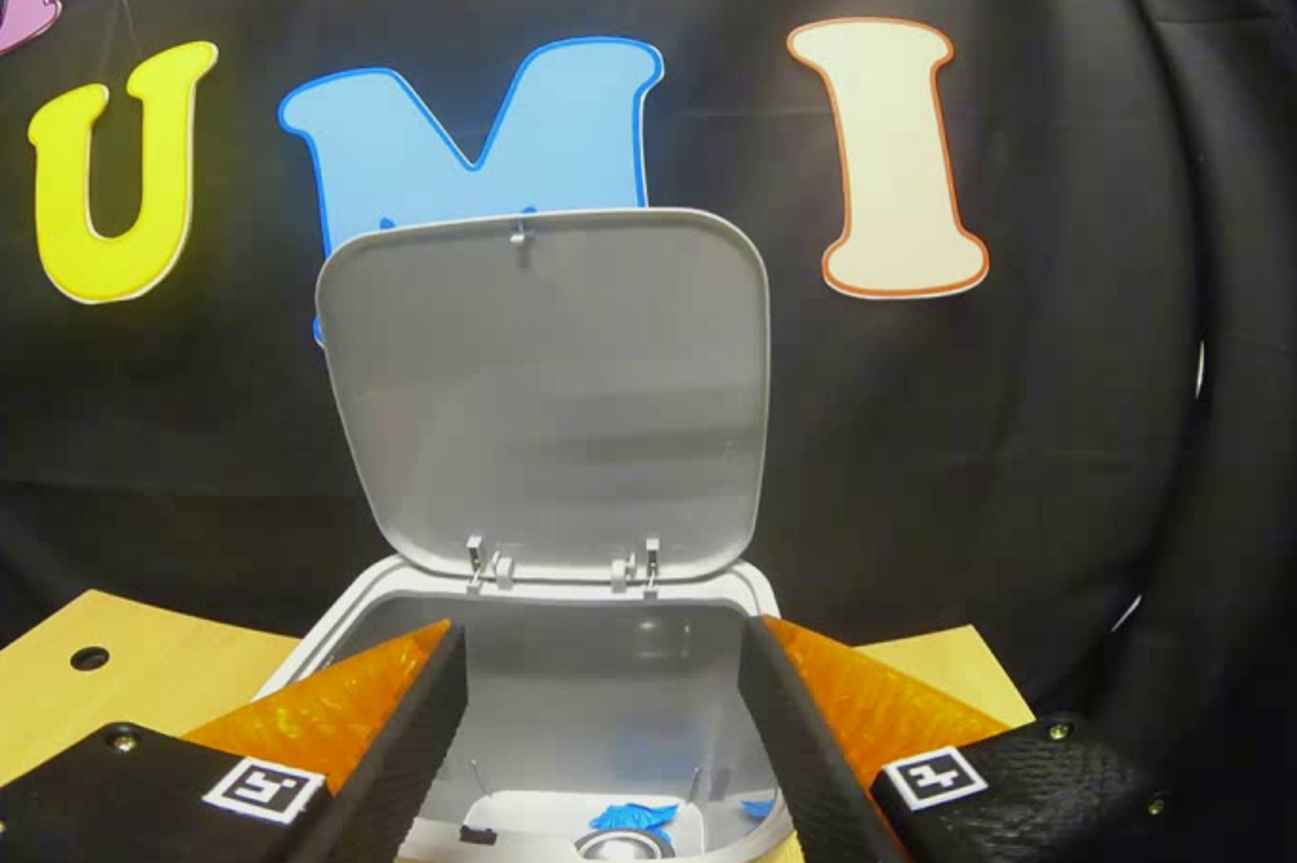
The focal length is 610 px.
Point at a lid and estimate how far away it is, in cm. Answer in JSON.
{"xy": [548, 388], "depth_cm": 25.8}
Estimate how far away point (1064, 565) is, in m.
0.523
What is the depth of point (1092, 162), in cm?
42.7
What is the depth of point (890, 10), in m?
0.418
